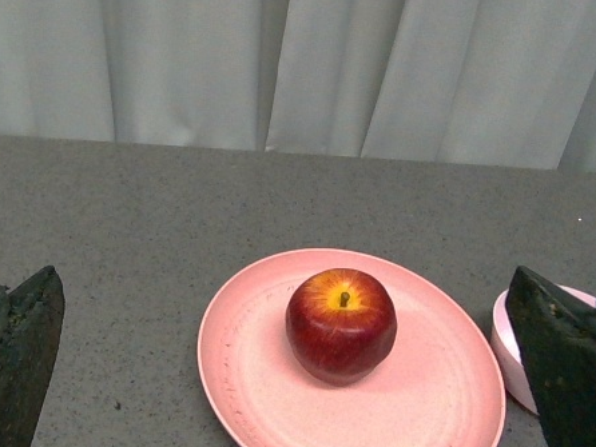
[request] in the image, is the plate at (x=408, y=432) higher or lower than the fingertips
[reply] Lower
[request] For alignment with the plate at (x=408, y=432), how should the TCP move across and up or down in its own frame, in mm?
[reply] Right: 116 mm, down: 271 mm
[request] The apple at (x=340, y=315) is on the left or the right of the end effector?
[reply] Right
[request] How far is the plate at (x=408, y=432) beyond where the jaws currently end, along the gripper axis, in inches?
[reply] 6.2 in
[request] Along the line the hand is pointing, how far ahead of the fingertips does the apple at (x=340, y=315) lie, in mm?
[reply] 199 mm
